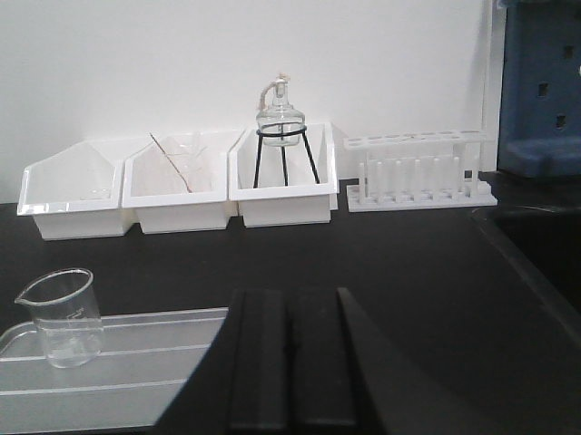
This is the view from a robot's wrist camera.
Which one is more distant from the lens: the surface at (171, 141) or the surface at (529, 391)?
The surface at (171, 141), by depth.

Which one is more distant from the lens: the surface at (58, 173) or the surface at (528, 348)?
The surface at (58, 173), by depth.

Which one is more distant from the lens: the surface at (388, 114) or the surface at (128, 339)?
The surface at (388, 114), by depth.

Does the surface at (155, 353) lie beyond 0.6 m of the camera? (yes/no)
No.

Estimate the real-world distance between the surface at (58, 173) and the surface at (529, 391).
I'd say 0.730 m.

